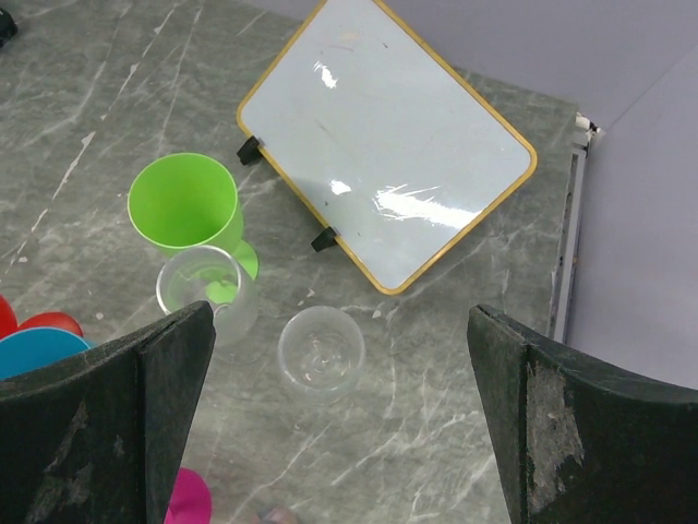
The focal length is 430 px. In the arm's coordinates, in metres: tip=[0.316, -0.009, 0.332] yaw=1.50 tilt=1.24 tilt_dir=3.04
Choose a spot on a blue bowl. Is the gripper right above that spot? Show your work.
Blue bowl: pixel (35, 348)
Where the gripper would land: (330, 381)
Offset right in the image ≈ -0.216 m
Offset up in the image ≈ 0.009 m
Image right, in the arm's axes = (cos(yaw), sin(yaw)) = (cos(1.50), sin(1.50)) = (0.071, 0.997)
Image up, in the arm's axes = (-sin(yaw), cos(yaw)) = (-0.997, 0.071)
Move = offset right × image right + offset up × image up = -0.216 × (0.071, 0.997) + 0.009 × (-0.997, 0.071) = (-0.024, -0.215) m
Goal = tip + move = (0.316, -0.009) + (-0.024, -0.215) = (0.292, -0.224) m
Length of the move = √((-0.024)² + (-0.215)²) = 0.216 m
Lined up (within 0.02 m)? 0.216 ≥ 0.02, so no
